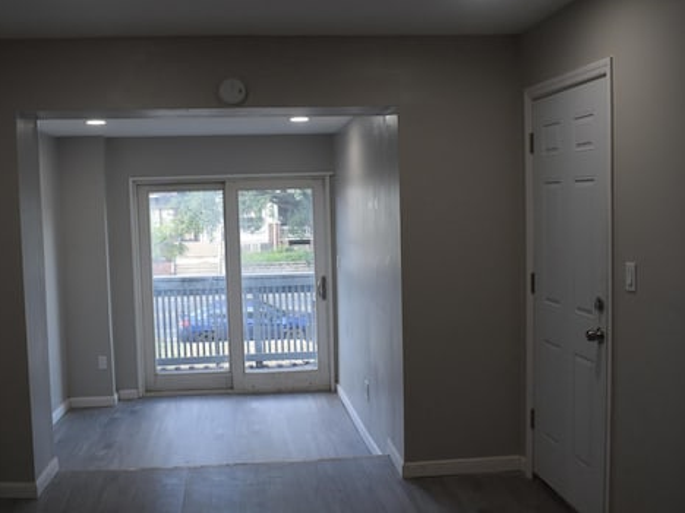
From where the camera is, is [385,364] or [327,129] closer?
[385,364]

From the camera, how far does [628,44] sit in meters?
2.78

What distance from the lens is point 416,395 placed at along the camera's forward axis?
3.81m

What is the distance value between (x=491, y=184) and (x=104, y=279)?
3868 mm

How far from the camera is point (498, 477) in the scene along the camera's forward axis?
151 inches

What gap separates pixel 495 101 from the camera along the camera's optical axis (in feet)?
12.3

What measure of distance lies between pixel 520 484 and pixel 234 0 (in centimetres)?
276

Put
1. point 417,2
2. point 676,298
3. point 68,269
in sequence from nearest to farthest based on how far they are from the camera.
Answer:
point 676,298 < point 417,2 < point 68,269

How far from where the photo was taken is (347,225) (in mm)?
5765

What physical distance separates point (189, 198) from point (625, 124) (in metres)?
4.63

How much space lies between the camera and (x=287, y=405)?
630 centimetres

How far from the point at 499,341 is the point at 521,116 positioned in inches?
47.2

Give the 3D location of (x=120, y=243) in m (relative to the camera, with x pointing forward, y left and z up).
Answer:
(6.40, 2.06, 0.12)

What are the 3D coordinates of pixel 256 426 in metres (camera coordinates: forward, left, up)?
(5.63, 0.69, -1.37)

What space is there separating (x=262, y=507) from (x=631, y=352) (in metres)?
1.84

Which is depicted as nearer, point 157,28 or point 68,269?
point 157,28

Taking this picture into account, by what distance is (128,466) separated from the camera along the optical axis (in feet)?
14.9

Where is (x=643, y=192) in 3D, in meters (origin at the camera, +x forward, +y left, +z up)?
(2.72, -1.13, 0.24)

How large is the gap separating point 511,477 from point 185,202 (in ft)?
13.5

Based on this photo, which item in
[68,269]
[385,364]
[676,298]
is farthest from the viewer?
[68,269]

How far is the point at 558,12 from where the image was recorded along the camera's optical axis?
3.31 meters

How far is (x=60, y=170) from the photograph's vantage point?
609cm

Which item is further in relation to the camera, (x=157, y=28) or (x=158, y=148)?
(x=158, y=148)
